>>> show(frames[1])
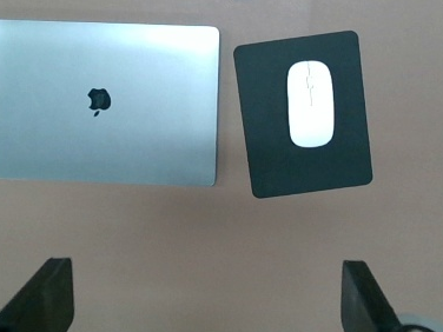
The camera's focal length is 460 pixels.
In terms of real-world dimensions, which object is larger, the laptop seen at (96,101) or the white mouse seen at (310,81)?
laptop
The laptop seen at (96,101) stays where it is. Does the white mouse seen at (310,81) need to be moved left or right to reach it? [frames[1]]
left
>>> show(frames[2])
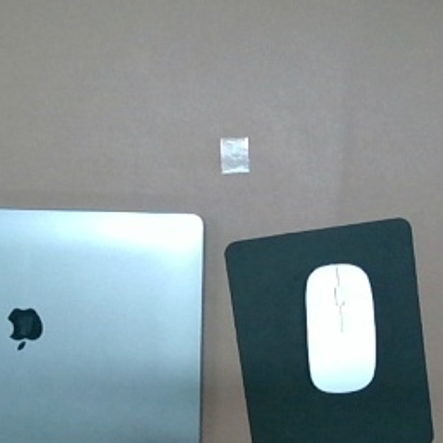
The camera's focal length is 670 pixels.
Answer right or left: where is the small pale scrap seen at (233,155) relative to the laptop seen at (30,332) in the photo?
right
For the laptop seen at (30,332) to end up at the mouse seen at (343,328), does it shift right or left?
right
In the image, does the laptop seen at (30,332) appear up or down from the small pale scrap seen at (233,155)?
down
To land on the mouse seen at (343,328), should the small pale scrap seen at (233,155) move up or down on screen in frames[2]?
down
